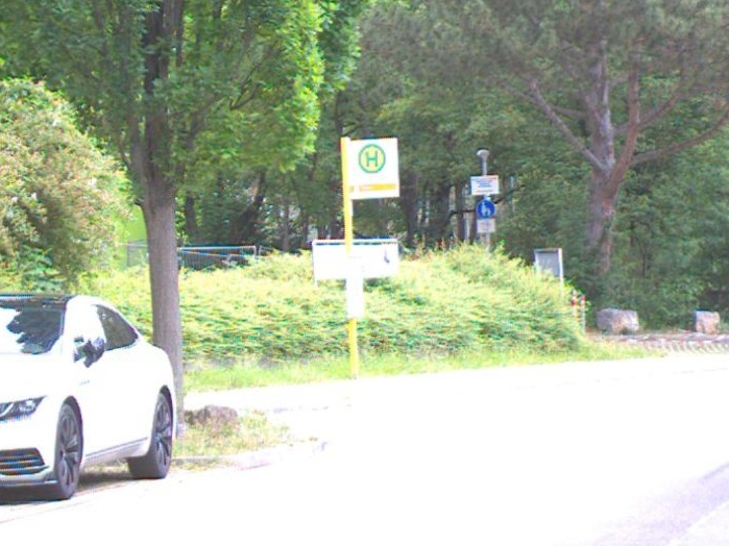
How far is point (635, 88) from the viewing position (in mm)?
75843

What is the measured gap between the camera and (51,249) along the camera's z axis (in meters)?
37.7

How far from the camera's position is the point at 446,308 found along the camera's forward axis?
56.1 meters

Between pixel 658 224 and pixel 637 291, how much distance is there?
137 inches

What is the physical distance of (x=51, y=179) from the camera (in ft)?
123

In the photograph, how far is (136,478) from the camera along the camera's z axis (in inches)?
1059

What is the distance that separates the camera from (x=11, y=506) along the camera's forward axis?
23.3 metres

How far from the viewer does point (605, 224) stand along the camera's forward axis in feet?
251

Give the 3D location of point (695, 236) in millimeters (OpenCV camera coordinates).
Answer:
(7234, -795, 78529)

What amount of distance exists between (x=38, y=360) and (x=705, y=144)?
173ft

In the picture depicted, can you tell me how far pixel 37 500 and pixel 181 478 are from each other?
279 centimetres

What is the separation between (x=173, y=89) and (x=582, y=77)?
1636 inches

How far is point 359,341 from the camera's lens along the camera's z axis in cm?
5249

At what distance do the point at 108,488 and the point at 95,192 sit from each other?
1268 centimetres

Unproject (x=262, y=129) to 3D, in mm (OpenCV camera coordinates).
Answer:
(-877, -1222, 30731)

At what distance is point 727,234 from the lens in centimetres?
7810

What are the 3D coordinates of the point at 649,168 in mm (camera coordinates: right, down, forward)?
(6053, -2217, 76207)

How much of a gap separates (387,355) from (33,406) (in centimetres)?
2716
